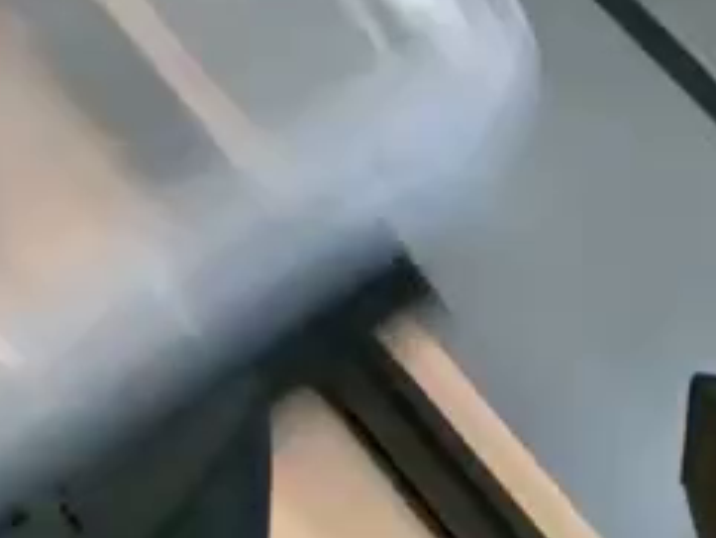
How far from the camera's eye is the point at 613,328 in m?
1.231

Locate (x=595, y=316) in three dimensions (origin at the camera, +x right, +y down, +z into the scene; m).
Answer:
(0.306, 0.061, 1.231)

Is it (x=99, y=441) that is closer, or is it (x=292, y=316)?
(x=99, y=441)

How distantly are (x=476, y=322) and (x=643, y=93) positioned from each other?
1.687 feet

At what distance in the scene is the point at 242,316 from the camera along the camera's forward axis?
11.88 inches

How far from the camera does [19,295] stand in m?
0.290

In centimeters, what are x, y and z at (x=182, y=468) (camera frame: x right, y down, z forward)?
(-1.5, 1.7, 8.1)

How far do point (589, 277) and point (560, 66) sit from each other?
0.356m

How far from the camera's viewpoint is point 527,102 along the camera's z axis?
4.495ft

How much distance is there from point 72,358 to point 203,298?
43 mm

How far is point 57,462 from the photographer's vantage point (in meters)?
0.269

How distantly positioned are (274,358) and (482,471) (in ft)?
0.238

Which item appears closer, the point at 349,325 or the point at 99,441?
the point at 99,441

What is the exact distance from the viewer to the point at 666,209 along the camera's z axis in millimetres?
1350

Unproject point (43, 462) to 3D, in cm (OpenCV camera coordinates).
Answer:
(-8.7, 5.3, 26.8)

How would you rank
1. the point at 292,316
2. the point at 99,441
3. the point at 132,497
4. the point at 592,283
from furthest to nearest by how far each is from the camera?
the point at 592,283
the point at 292,316
the point at 99,441
the point at 132,497

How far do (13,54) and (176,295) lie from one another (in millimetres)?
101

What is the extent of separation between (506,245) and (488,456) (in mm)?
969

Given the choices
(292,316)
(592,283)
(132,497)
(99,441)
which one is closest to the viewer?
(132,497)

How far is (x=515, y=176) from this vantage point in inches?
51.28

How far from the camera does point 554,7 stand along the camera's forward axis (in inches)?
58.39

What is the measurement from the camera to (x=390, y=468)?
29.6cm
